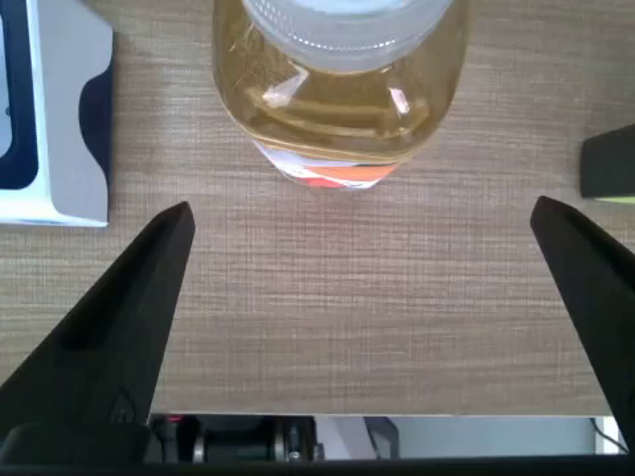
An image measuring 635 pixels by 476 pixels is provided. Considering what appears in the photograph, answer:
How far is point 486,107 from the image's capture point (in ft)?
0.791

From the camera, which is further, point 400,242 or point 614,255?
point 400,242

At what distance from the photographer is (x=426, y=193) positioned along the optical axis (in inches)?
9.55

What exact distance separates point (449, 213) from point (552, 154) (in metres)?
0.067

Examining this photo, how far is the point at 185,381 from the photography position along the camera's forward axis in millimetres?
248

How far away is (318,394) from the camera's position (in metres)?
0.245

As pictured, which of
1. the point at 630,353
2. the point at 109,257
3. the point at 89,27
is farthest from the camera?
the point at 109,257

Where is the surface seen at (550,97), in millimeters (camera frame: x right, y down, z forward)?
(132, -80, 240)

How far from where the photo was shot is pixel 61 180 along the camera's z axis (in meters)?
0.196

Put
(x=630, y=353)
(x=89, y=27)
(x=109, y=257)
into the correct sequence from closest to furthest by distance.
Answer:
(x=630, y=353) < (x=89, y=27) < (x=109, y=257)

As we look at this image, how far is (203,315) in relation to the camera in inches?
9.76

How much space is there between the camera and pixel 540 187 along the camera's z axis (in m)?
0.240

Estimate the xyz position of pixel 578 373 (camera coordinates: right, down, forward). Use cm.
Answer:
(14.7, 7.6, 24.0)

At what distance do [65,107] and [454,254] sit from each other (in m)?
0.206

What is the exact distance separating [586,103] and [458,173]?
3.24 inches

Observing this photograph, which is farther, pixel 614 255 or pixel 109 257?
pixel 109 257

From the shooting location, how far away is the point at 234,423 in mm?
247

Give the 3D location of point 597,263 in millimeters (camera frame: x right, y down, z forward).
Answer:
(61, 6, 93)

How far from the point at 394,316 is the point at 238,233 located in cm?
10.0

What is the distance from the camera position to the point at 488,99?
9.49 inches

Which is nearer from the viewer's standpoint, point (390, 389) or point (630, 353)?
point (630, 353)

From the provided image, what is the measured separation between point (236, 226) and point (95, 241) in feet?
0.267

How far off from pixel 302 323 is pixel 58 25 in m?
0.182
